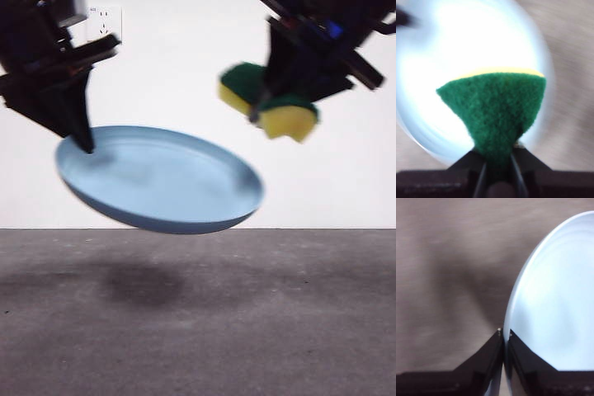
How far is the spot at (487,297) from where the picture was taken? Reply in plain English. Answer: I'd say 289mm.
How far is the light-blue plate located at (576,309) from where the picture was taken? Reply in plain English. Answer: I'd say 172mm.
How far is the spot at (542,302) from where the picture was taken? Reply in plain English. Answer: I'd say 156mm.
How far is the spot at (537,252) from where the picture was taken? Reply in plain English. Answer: I'd say 131mm.
